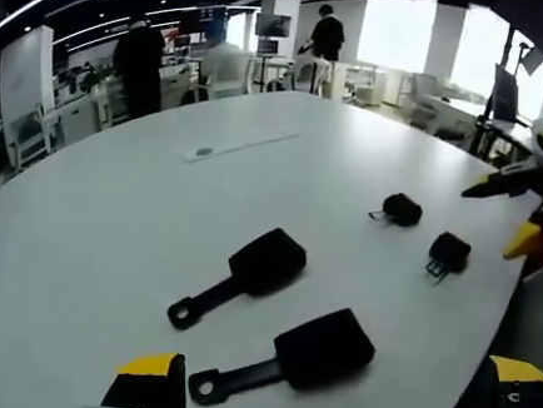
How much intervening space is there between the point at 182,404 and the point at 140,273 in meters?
0.243

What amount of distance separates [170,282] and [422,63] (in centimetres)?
493.1

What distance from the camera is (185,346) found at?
0.689ft

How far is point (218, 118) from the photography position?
772mm

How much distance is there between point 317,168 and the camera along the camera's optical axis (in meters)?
0.487

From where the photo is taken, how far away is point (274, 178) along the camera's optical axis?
1.494ft

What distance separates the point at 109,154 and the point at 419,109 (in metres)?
2.618

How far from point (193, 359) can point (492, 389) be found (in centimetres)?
22.1

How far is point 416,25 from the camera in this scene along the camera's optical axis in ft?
11.024

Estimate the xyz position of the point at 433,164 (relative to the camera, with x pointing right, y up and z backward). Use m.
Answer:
(0.377, 0.103, -0.539)

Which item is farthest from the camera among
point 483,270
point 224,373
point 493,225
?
point 493,225

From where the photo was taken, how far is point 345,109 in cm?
90.9

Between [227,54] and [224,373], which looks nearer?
[224,373]

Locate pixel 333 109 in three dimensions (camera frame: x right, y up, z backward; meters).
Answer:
(0.209, 0.344, -0.895)

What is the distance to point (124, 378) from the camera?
0.071 m

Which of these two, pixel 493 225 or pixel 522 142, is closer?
pixel 493 225

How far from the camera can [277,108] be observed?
870 millimetres

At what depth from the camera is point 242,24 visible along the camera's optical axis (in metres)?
4.458

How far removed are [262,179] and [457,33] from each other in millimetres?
4702

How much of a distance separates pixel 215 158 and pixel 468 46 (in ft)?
15.124

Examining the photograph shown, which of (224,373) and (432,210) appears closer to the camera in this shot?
(224,373)

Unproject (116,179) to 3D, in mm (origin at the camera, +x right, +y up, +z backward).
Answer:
(-322, 57, -480)

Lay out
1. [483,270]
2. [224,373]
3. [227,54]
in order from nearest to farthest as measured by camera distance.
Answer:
1. [224,373]
2. [483,270]
3. [227,54]
